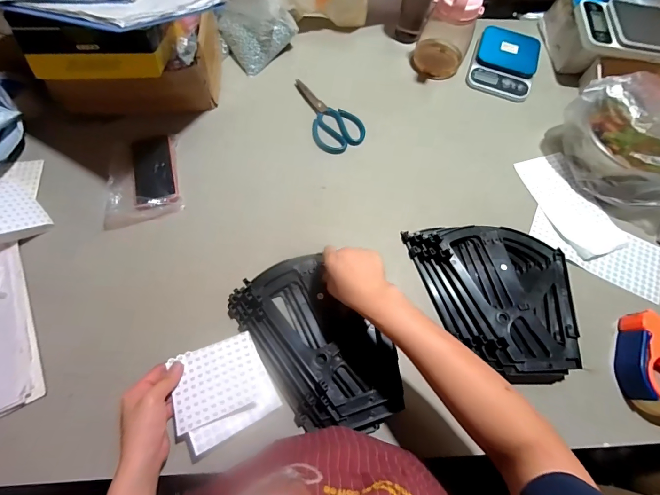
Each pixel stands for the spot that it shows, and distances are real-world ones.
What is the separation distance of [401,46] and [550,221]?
21.31 inches

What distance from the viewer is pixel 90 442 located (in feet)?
1.58

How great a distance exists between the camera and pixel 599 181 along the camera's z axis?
0.67 m

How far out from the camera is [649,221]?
0.71m

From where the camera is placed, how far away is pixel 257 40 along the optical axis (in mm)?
746

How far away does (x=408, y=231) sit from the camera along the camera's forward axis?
2.082 feet

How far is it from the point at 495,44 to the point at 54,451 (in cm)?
117.9

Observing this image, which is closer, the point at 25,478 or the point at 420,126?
the point at 25,478

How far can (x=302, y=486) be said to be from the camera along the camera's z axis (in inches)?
12.21

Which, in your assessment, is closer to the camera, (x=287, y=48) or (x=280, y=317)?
(x=280, y=317)

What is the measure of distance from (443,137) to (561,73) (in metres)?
0.39

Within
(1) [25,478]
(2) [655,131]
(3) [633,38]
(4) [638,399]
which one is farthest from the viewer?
(3) [633,38]

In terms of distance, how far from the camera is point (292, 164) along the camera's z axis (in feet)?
2.21

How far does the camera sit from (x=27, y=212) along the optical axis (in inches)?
22.41

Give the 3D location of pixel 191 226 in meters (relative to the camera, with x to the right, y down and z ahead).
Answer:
(-0.263, -0.042, 0.626)

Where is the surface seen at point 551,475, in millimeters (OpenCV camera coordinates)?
(191, 196, 303)

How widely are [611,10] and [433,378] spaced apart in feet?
3.19

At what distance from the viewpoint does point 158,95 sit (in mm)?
678

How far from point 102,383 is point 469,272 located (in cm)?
62.9

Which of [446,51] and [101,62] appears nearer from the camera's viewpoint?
[101,62]

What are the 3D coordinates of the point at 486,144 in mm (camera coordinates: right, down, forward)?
(353, -234, 755)

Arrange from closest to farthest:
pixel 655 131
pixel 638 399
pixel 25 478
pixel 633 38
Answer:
pixel 25 478
pixel 638 399
pixel 655 131
pixel 633 38

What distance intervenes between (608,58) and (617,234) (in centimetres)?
44.6
